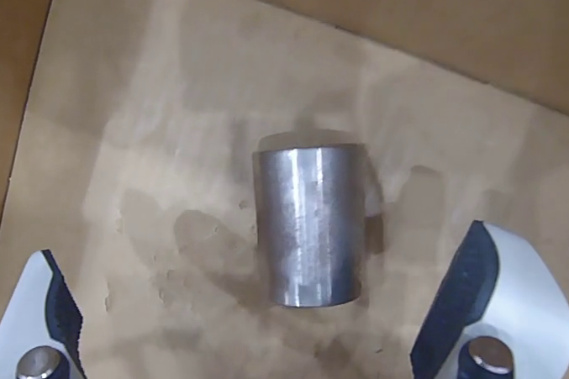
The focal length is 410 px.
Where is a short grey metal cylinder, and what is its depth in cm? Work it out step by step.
Location: (310, 224)
Endpoints: (309, 147), (312, 306)
Apparent size = √((312 - 309)² + (306 - 147)²) = 159 px
True size ≈ 5.3 cm
Distance = focal length · true size / apparent size = 410 · 5.3 / 159 = 13.7 cm
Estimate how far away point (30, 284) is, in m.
0.099
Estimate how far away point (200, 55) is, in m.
0.159
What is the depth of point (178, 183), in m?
0.169
